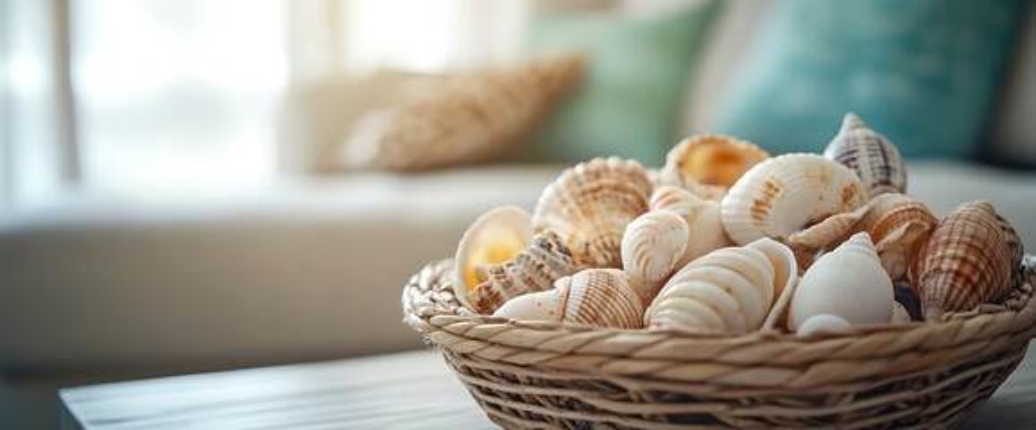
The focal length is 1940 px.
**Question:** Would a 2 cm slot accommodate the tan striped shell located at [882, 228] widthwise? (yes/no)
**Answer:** no

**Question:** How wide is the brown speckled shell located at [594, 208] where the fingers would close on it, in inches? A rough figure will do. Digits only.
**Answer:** 2

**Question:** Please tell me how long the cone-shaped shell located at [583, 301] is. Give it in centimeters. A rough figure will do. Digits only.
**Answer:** 6

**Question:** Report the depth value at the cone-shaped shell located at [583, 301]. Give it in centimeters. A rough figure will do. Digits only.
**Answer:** 84

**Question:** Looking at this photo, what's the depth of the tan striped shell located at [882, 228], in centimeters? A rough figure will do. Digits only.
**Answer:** 88

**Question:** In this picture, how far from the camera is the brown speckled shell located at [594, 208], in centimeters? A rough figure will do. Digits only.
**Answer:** 93

